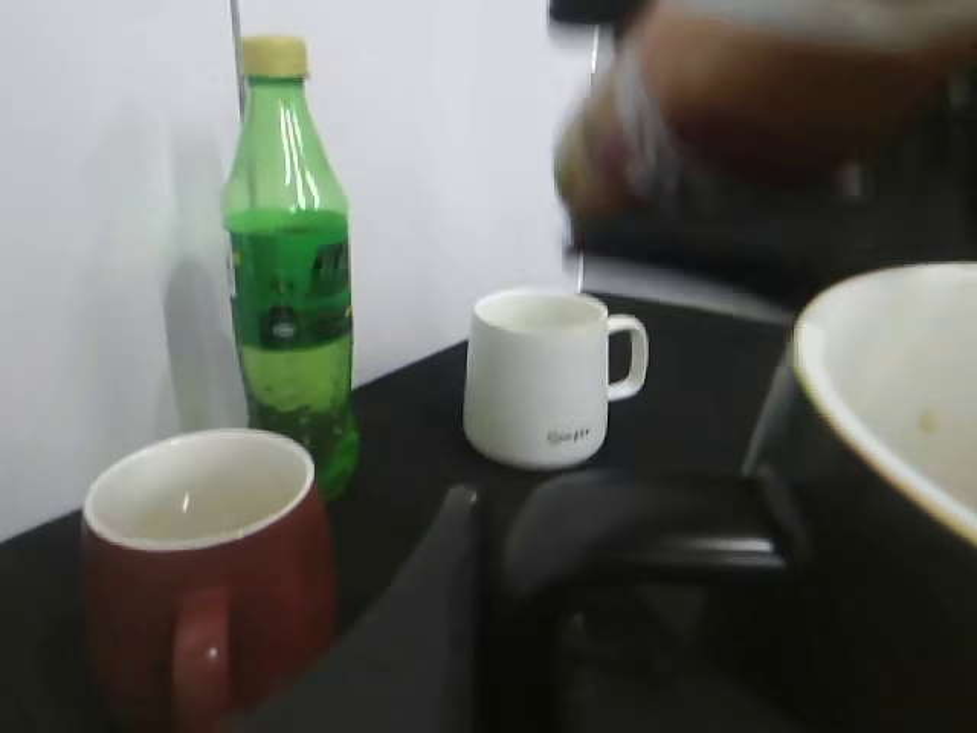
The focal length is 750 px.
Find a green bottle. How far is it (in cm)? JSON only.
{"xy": [289, 258], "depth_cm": 36.2}
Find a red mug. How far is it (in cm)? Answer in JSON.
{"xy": [206, 556], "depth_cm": 24.7}
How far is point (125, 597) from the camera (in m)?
0.25
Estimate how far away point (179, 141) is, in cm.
41.5
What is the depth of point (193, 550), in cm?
24.6
